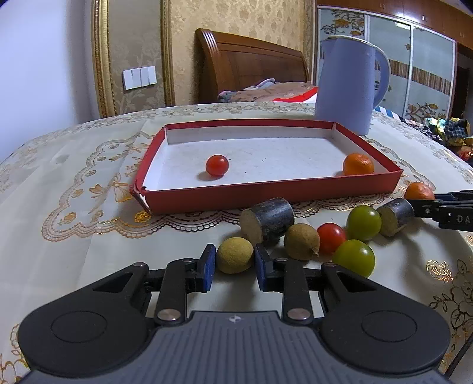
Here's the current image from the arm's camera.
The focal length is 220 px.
Input: If I want to set a napkin beside the mandarin at column 358, row 164 on the side away from the red cherry tomato at column 217, row 165, which side of the mandarin at column 358, row 164 is that in the image, right or left?
Output: right
Input: The arm nudges the yellow-brown longan directly toward the mandarin at column 358, row 164. In which image direction does the yellow-brown longan move, right or left?
Output: right
